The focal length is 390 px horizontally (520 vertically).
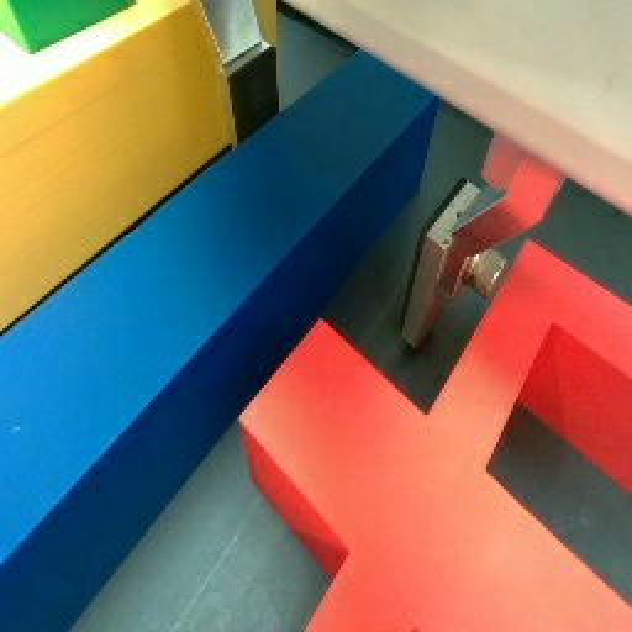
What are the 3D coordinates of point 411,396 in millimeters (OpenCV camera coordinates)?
(34, 20, 127)

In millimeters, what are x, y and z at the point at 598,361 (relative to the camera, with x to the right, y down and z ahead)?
(77, 9, 102)

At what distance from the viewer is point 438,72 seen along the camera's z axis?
6.7 cm

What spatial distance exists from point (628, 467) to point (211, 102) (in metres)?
0.18

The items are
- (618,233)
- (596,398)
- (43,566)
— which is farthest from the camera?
(618,233)

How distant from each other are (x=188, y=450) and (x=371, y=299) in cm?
7.7

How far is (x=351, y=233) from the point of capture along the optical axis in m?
0.14

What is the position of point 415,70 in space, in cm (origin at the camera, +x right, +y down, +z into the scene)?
(2.0, -3.4, 7.0)

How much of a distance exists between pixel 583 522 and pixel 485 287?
0.06 meters

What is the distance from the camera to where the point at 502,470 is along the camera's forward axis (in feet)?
0.38

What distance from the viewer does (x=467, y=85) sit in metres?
0.06

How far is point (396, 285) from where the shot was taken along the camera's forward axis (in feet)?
0.49

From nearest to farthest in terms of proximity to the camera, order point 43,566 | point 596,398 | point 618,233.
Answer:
point 43,566 → point 596,398 → point 618,233

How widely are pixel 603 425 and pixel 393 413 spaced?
6.8 cm

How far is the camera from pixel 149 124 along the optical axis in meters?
0.14

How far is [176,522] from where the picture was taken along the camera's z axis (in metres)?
0.11

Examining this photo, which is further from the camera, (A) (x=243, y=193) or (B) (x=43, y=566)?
(A) (x=243, y=193)

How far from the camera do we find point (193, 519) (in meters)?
0.11

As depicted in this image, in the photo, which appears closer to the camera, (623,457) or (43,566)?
(43,566)

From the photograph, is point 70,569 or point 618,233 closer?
point 70,569

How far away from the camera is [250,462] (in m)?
0.10

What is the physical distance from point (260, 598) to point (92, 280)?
0.07 m

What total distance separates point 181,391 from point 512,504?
0.250ft
